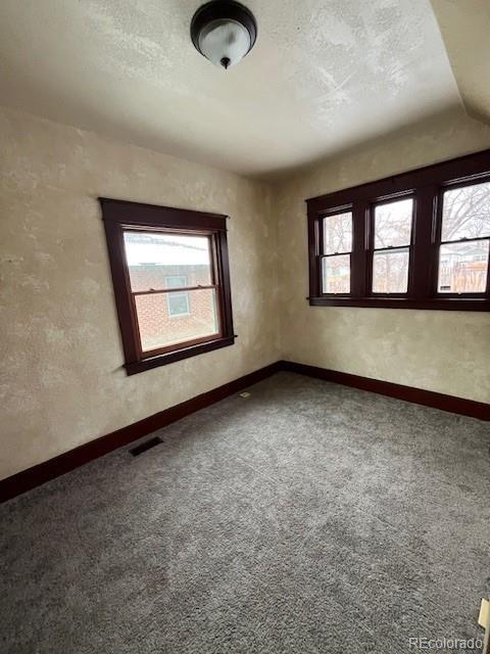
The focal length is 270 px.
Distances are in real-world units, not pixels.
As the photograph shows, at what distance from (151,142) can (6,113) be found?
38.0 inches

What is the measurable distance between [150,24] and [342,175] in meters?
2.34

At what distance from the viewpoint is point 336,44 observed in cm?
139

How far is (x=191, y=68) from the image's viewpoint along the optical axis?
4.91 feet

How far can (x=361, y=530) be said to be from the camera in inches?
58.4

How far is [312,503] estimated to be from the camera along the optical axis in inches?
66.4

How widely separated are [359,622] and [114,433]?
2104 mm

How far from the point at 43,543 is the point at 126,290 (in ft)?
5.86

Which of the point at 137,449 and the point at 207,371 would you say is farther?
the point at 207,371

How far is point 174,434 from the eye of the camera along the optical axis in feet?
8.39

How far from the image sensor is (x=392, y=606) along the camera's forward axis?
114 cm

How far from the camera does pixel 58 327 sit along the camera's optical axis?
2.04 meters

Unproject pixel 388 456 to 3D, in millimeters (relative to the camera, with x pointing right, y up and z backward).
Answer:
(1116, -1005, -2062)

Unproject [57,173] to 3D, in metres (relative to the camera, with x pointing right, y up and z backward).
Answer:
(-1.40, 1.15, -1.98)

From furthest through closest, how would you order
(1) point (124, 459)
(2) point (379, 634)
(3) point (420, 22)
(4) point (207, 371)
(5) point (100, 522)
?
1. (4) point (207, 371)
2. (1) point (124, 459)
3. (5) point (100, 522)
4. (3) point (420, 22)
5. (2) point (379, 634)

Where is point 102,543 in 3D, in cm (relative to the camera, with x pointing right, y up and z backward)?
(-81, -123, -151)

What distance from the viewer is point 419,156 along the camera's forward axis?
8.09 ft

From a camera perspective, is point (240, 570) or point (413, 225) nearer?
point (240, 570)

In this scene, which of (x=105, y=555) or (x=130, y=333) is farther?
(x=130, y=333)

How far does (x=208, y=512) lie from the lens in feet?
5.49

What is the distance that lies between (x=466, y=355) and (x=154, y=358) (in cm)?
294

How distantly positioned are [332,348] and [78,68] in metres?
3.31

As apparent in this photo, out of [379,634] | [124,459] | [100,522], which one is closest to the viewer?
[379,634]
